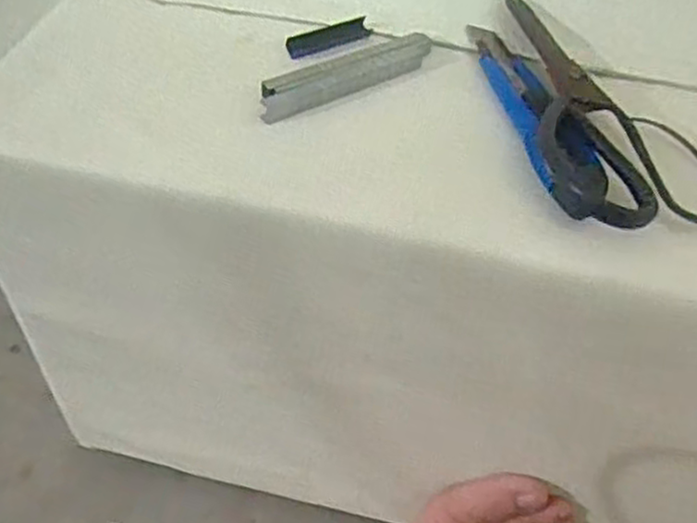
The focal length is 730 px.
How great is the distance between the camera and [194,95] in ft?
1.433

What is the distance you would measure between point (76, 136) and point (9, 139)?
34 mm

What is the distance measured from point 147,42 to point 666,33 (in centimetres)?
34.5

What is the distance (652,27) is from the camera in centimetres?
50.0

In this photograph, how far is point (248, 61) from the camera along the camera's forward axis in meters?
0.456

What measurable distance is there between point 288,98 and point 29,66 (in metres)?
0.152

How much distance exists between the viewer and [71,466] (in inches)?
25.65

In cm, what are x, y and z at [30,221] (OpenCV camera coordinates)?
(-18.4, -2.3, 42.3)

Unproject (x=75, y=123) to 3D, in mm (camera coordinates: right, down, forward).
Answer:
(-153, -77, 409)

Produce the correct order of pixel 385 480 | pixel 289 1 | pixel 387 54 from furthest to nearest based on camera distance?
pixel 385 480
pixel 289 1
pixel 387 54

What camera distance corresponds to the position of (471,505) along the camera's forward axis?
49.8 centimetres

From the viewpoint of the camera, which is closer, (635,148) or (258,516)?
(635,148)

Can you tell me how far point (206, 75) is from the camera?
0.446 meters

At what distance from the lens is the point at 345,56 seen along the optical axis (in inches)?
17.03

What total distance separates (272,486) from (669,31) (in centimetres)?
45.4

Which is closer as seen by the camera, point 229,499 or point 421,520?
point 421,520

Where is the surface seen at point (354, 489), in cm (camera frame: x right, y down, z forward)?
(0.5, 17.8, 57.0)

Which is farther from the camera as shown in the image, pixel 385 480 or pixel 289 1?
pixel 385 480

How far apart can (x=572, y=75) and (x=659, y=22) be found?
134 millimetres

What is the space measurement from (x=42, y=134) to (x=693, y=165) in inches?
13.95

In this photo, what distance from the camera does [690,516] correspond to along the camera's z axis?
1.589 ft

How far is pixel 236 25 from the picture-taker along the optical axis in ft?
1.556

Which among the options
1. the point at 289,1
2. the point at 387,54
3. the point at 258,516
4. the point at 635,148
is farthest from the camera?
the point at 258,516
